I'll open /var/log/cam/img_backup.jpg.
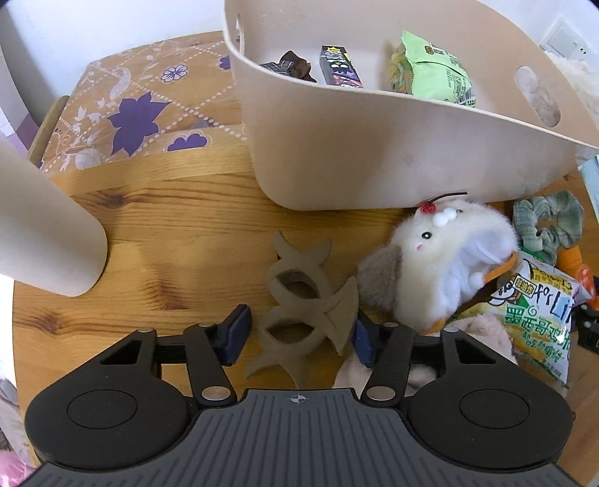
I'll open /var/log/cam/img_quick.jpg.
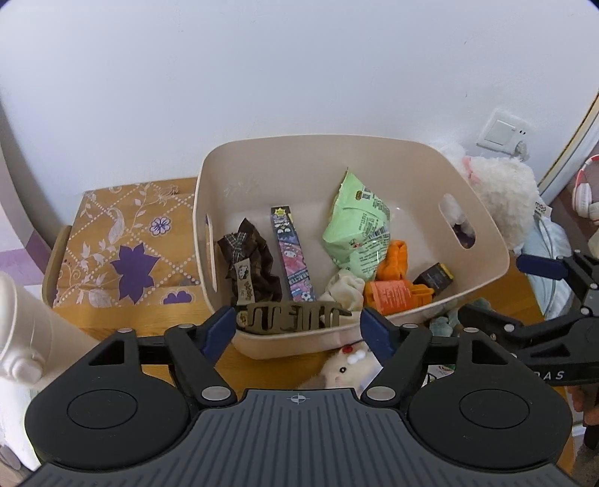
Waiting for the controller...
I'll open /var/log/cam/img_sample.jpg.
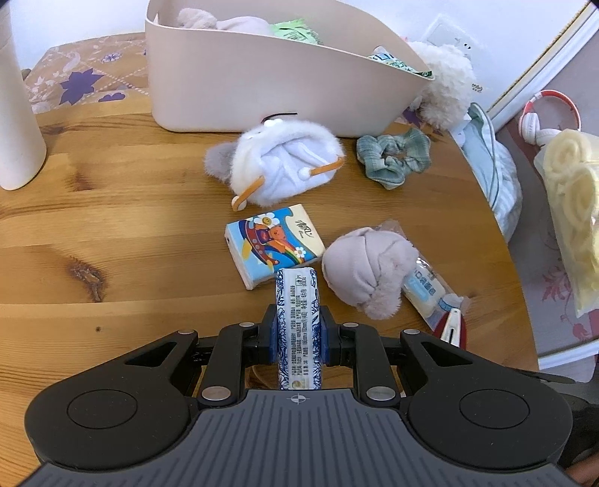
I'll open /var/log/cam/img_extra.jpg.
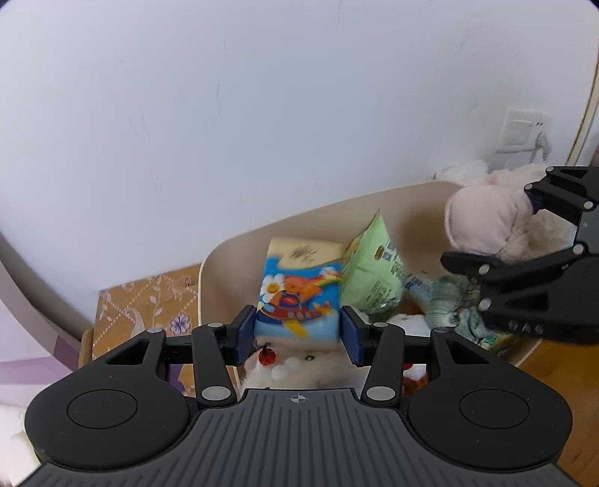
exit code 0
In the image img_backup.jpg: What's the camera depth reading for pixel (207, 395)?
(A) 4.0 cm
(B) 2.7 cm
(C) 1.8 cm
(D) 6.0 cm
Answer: D
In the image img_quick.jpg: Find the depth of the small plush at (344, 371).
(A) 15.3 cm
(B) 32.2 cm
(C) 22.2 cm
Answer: C
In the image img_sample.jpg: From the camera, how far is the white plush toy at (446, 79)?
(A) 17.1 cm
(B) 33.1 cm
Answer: B
